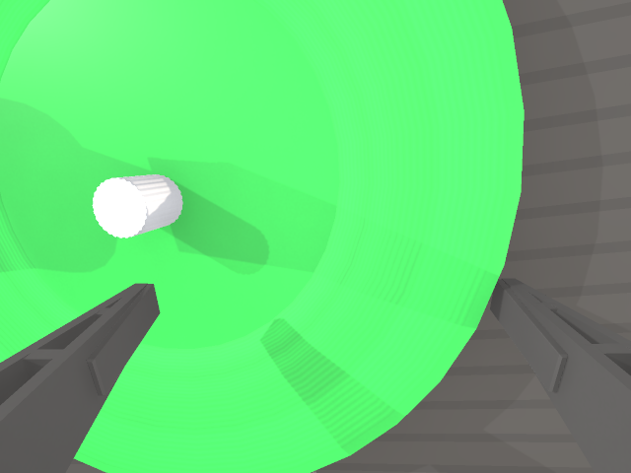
### Which side would I find the plate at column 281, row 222 on relative to my fingers, left or right?
Left

### what sideways move puts the gripper in line with the cap? Answer in centimeters.
Left by 5.0 cm

### From what the wrist cam shows, up or down to be dead-on pixel column 359, row 51?
Up

### Need to align with pixel column 204, row 222: what's my horizontal and vertical correction? Answer in centimeters.
Left by 3.7 cm, then up by 1.3 cm

### Is the robot's tool lined up with pixel column 416, row 12, allowing 3 cm of error? (yes/no)
No

